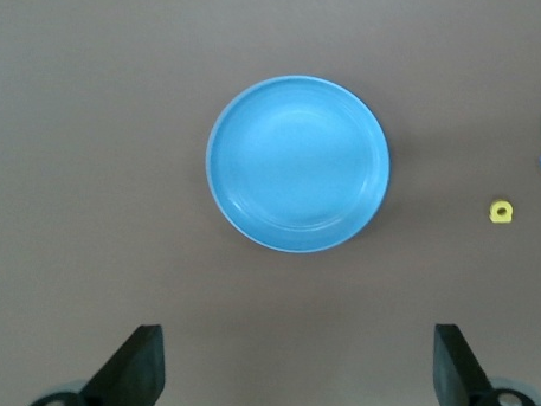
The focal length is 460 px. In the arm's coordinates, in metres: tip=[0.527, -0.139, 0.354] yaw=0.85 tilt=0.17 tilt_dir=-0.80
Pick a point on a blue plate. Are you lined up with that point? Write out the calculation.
Blue plate: pixel (297, 150)
Where the gripper would land: (323, 135)
Offset right in the picture ≈ -0.029 m
Offset up in the picture ≈ -0.017 m
Picture right, in the arm's axes = (cos(yaw), sin(yaw)) = (cos(0.85), sin(0.85)) = (0.660, 0.751)
Picture up, in the arm's axes = (-sin(yaw), cos(yaw)) = (-0.751, 0.660)
Move = offset right × picture right + offset up × picture up = -0.029 × (0.660, 0.751) + (-0.017) × (-0.751, 0.660) = (-0.006, -0.033) m
New position = tip + move = (0.527, -0.139) + (-0.006, -0.033) = (0.521, -0.172) m
Length of the move = √((-0.006)² + (-0.033)²) = 0.034 m
Lined up (within 0.02 m)? 0.034 ≥ 0.02, so no
